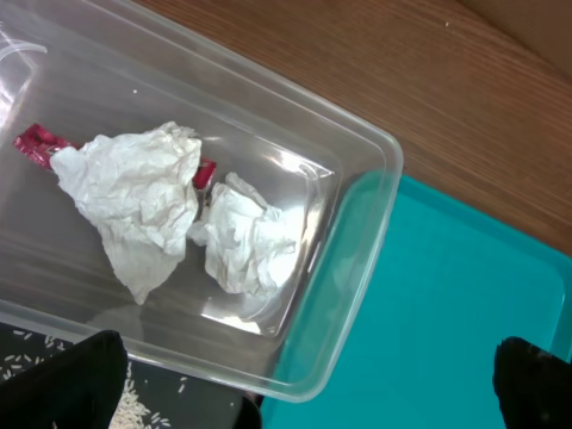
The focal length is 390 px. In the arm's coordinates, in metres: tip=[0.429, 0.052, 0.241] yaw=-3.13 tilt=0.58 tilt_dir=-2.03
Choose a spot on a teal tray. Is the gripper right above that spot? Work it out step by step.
Teal tray: pixel (473, 286)
Spot straight below the gripper: (229, 272)
Gap right in the picture ≈ 0.251 m
Gap up in the picture ≈ -0.022 m
Picture right, in the arm's axes = (cos(yaw), sin(yaw)) = (cos(-3.13), sin(-3.13)) = (-1.000, -0.012)
Picture up, in the arm's axes = (-sin(yaw), cos(yaw)) = (0.012, -1.000)
Move = gap right × picture right + gap up × picture up = 0.251 × (-1.000, -0.012) + (-0.022) × (0.012, -1.000) = (-0.251, 0.019) m
Goal = tip + move = (0.429, 0.052) + (-0.251, 0.019) = (0.178, 0.071) m
Length of the move = √((-0.251)² + 0.019²) = 0.252 m
Lined up (within 0.02 m)? 0.252 ≥ 0.02, so no
